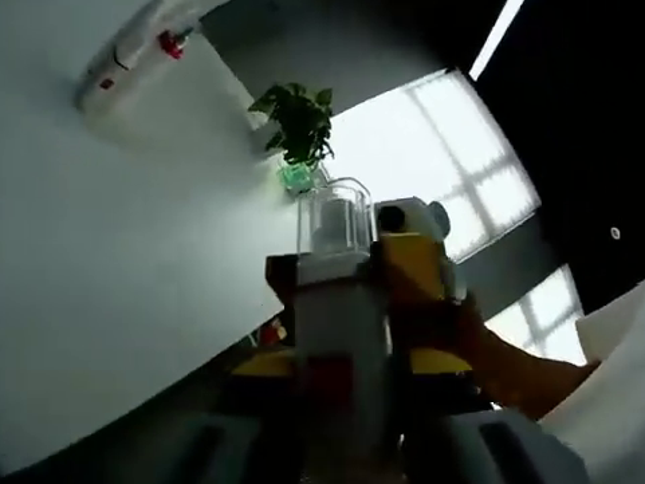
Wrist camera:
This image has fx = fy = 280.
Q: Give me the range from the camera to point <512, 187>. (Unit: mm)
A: 2291 millimetres
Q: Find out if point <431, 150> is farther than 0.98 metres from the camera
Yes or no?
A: yes
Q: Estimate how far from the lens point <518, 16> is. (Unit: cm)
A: 110.2 centimetres
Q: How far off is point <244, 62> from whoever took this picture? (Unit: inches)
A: 98.9 inches
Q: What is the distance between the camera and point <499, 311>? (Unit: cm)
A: 230.1 centimetres
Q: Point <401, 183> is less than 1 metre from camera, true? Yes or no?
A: no
